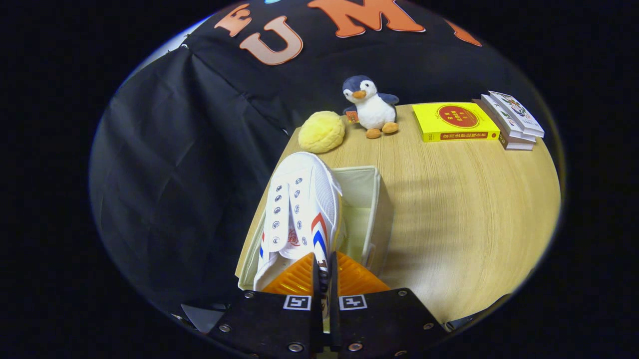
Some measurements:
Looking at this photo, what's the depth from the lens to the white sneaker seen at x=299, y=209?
About 155 millimetres.
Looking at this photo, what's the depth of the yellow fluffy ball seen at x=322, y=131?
About 499 millimetres.
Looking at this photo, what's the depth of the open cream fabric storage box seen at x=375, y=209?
About 191 millimetres.
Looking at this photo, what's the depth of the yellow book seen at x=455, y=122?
About 331 millimetres.
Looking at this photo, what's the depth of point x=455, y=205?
About 272 millimetres.
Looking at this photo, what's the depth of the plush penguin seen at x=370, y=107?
About 434 millimetres.
